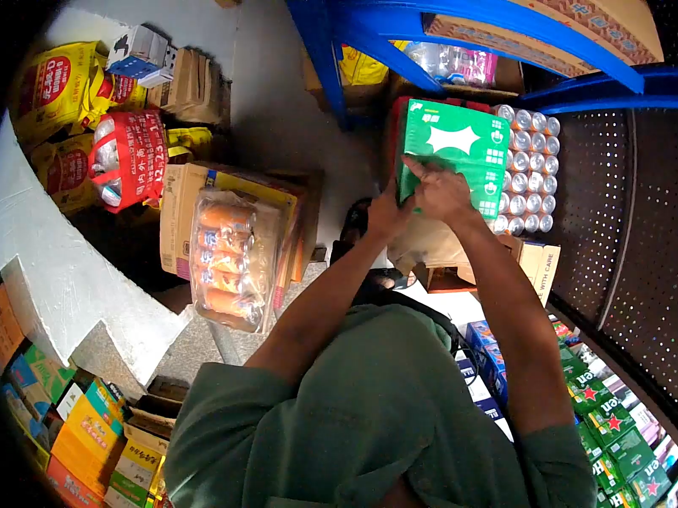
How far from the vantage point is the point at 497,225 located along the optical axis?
1.904ft

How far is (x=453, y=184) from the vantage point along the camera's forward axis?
37.3 cm

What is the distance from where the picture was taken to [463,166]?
1.504ft

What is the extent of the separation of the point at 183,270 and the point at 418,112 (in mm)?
836

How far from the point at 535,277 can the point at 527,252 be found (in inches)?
3.04

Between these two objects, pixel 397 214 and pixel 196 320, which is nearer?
pixel 397 214

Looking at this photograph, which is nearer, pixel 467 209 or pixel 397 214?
pixel 467 209

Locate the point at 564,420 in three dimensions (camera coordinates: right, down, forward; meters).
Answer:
(0.235, 0.188, 0.161)

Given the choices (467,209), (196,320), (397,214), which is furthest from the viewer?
(196,320)

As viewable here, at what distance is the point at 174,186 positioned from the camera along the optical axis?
2.220ft

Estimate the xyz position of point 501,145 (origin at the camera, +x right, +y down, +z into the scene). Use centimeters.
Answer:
(32.9, -22.9, 43.3)

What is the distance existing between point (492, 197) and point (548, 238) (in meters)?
0.301

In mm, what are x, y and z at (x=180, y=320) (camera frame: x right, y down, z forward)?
(-536, 216, 741)

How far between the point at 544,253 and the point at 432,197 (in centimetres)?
41.3

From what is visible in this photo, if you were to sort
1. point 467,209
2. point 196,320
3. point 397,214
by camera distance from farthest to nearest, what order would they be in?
point 196,320
point 397,214
point 467,209

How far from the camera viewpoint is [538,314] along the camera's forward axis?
0.813ft

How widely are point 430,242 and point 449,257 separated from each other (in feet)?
0.191

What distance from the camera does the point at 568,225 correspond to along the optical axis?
0.509 meters

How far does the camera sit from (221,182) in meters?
0.592

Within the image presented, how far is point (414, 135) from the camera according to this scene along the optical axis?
44.8 cm

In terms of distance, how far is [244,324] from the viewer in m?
0.683

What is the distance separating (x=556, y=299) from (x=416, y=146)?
607 mm
